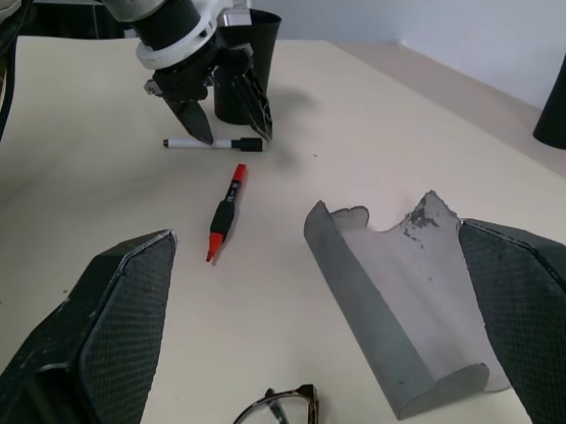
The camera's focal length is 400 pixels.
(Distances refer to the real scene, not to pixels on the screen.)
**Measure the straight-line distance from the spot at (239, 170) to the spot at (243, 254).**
approx. 107mm

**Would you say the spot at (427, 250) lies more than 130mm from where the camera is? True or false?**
true

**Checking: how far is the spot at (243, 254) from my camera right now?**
approx. 307mm

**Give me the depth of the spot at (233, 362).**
approx. 231mm

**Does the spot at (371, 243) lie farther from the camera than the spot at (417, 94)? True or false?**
false

